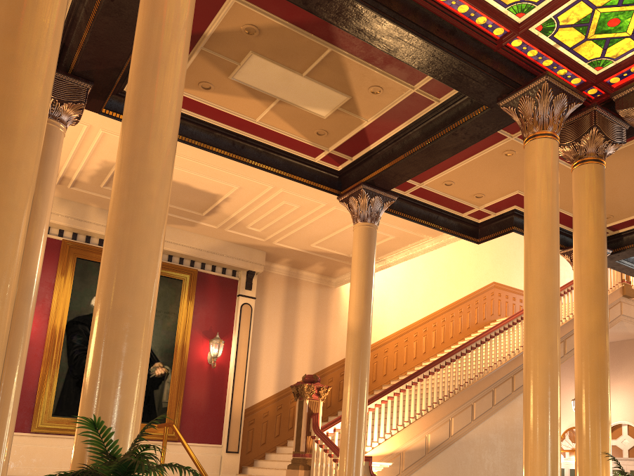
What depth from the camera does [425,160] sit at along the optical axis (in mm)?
8234

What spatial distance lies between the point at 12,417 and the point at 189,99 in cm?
416

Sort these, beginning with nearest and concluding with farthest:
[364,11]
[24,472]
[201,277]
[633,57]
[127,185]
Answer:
[127,185] < [364,11] < [633,57] < [24,472] < [201,277]

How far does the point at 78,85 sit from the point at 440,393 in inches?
290

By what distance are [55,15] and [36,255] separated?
4017 mm

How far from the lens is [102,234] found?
11621 millimetres

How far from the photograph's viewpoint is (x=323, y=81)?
24.3ft

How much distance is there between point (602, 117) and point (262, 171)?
4.98 meters

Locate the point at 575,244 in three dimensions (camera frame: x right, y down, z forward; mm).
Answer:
(2842, 58, 6619)

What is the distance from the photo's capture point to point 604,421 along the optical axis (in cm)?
578

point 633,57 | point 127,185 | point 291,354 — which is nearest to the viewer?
point 127,185

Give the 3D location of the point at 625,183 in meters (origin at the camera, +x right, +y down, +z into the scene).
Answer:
(4.55, -0.82, 8.99)

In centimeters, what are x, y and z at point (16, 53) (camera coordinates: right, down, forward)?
(-130, -77, 291)

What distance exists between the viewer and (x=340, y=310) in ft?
47.9

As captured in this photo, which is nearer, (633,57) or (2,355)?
(2,355)

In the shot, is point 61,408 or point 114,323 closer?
point 114,323

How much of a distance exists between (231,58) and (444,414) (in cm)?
688

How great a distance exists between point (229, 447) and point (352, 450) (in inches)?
189

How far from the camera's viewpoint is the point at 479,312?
1711cm

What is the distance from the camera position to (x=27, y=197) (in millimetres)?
2825

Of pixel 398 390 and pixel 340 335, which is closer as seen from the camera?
pixel 398 390

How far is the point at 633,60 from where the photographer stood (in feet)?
21.3

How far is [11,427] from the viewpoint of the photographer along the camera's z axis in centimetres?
599
